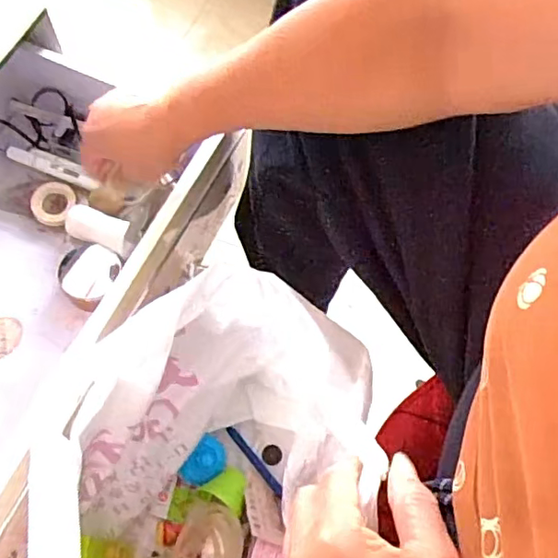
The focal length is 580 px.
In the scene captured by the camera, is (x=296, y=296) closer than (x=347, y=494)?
No

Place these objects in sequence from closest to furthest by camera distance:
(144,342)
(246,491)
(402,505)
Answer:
(402,505), (144,342), (246,491)

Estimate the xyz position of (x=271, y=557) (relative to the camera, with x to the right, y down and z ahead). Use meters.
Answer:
(-0.009, 0.307, 0.641)

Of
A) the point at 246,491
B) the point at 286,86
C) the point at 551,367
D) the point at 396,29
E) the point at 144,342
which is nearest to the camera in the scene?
the point at 551,367

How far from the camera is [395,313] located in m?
0.459

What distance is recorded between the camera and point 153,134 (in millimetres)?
438

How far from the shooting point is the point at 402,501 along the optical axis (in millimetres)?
295

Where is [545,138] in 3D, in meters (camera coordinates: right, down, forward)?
(0.173, -0.091, 0.378)

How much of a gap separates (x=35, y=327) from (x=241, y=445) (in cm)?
28.5

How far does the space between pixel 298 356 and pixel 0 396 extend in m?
0.296

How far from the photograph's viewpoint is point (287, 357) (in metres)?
0.526

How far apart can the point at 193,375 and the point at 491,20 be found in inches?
16.62

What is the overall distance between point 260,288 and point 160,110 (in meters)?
0.167

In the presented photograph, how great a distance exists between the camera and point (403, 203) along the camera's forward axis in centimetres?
41.9

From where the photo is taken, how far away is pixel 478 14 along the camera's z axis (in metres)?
0.288

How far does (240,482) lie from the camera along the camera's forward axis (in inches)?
26.11

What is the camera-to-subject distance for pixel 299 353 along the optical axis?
20.10 inches

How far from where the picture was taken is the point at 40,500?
1.289 ft

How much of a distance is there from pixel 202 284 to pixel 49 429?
15.8cm

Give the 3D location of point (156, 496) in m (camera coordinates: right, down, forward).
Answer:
(-0.141, 0.251, 0.670)

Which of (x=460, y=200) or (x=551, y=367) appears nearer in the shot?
(x=551, y=367)

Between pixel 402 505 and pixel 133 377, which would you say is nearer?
pixel 402 505

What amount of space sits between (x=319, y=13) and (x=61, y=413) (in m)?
0.324
